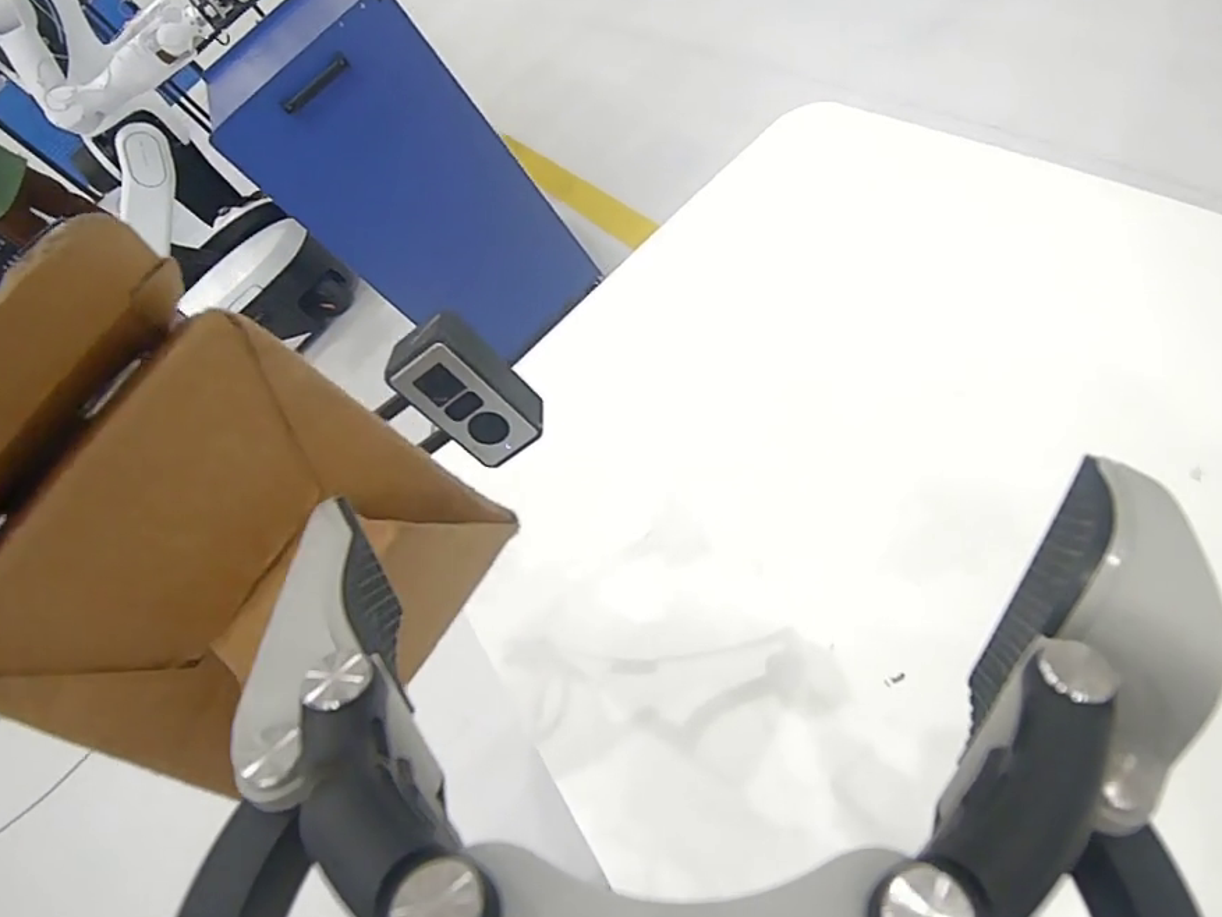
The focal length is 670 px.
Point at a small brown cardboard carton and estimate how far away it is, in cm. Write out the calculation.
Location: (130, 468)
Endpoints: (18, 719), (292, 351)
Size in the image = sqrt((292 - 18)^2 + (719 - 351)^2) = 459 px
Real size: about 9.1 cm
Distance from the camera = focal length * real size / size in the image = 670 * 9.1 / 459 = 13.3 cm
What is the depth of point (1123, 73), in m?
1.448
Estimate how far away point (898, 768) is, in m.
0.366
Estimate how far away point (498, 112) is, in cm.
277.3
